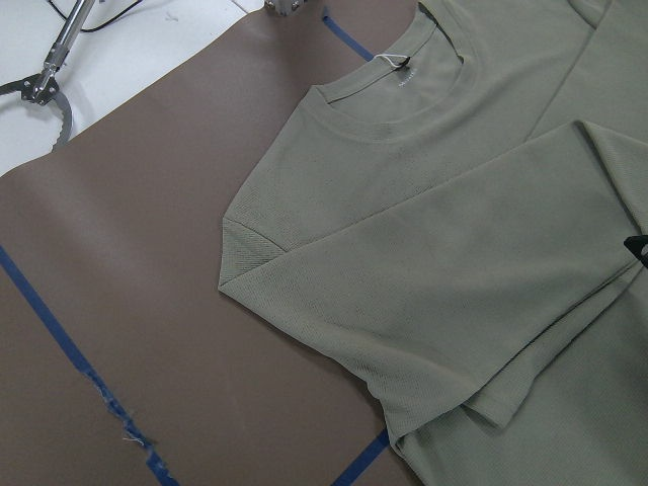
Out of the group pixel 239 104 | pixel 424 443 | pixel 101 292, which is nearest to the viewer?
pixel 424 443

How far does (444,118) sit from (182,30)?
402 mm

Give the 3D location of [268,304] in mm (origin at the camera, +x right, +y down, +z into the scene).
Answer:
(-47, 50, 400)

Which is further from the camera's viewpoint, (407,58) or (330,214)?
(407,58)

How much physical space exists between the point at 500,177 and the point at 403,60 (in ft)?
0.54

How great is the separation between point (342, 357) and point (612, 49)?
43.7 centimetres

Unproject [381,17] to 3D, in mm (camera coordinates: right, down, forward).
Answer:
(62, -252, 519)

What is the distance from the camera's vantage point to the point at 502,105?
475 millimetres

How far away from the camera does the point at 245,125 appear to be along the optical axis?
1.532 ft

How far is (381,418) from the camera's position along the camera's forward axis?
1.206 ft

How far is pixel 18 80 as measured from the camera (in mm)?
619

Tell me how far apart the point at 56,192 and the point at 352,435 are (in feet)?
1.13

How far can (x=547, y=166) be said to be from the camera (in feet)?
1.47

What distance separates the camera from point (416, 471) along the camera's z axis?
1.157 feet

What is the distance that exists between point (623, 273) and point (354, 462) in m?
0.28

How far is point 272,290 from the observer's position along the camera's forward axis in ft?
1.33

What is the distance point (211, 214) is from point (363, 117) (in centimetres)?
17.8

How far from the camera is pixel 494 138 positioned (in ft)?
1.51

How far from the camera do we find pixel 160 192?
440 mm

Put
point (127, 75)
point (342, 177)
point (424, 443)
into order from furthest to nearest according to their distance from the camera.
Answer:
point (127, 75), point (342, 177), point (424, 443)

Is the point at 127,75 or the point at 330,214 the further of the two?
the point at 127,75

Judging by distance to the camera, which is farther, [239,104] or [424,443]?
[239,104]

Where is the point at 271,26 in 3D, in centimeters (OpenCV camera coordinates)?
(-5.7, -23.8, 51.2)
